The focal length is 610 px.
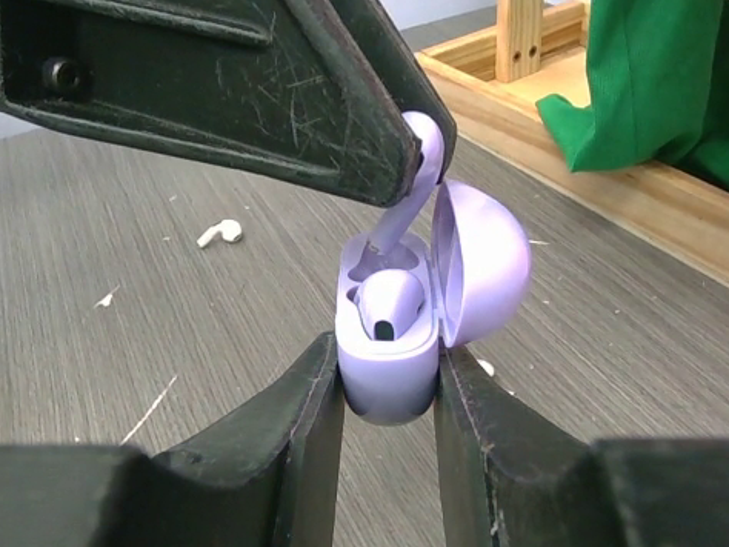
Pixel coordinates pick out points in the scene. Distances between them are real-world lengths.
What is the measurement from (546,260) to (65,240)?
360mm

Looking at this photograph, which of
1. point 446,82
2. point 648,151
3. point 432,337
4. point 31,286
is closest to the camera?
point 432,337

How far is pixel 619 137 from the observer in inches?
13.89

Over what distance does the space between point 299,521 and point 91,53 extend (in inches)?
3.81

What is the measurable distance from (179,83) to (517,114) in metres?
0.383

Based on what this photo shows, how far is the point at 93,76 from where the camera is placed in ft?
0.402

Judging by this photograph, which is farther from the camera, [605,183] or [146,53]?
[605,183]

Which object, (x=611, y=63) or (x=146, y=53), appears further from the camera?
(x=611, y=63)

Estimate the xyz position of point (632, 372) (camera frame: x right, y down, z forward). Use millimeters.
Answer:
(147, 54, 321)

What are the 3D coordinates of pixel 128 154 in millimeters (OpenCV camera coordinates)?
(-218, -111, 571)

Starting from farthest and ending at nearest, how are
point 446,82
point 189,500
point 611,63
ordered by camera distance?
point 446,82 > point 611,63 > point 189,500

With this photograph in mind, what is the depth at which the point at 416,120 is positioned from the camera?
11.7 cm

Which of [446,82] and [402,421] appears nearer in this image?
[402,421]

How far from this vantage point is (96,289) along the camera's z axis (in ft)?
1.396

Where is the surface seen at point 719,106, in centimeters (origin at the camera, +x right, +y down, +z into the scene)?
(24.7, -11.6, 40.5)

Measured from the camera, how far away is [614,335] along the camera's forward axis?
1.122 ft

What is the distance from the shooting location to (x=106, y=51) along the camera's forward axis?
120mm

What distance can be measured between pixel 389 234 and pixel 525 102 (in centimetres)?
37.5

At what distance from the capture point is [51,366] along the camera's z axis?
374mm

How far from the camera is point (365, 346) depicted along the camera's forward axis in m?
0.114

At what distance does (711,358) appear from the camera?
0.322 metres

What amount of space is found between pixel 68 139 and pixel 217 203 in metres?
0.223
